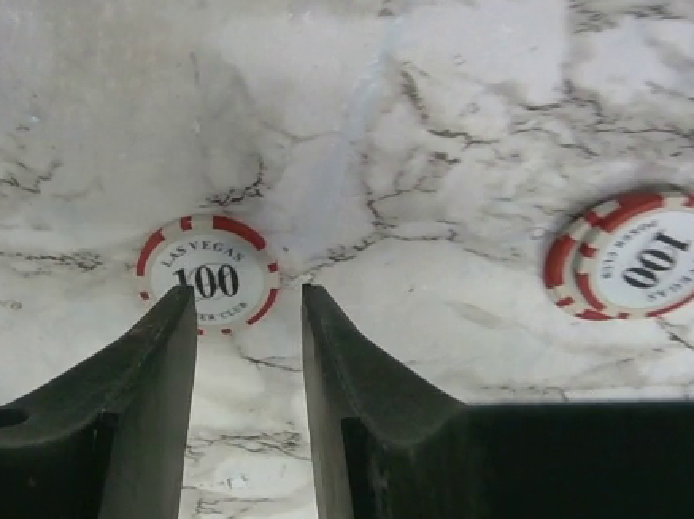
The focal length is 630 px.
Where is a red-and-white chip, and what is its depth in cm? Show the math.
Pixel: (215, 254)
Endpoints: (151, 236), (270, 306)
Apparent size = √((270 − 151)² + (306 − 236)²) = 138 px
Physical size ≈ 4.0 cm
Distance = focal length × physical size ÷ apparent size = 630 × 4.0 ÷ 138 = 18.3 cm
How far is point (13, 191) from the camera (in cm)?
16.4
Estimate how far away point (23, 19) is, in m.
0.141
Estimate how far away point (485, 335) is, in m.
0.192
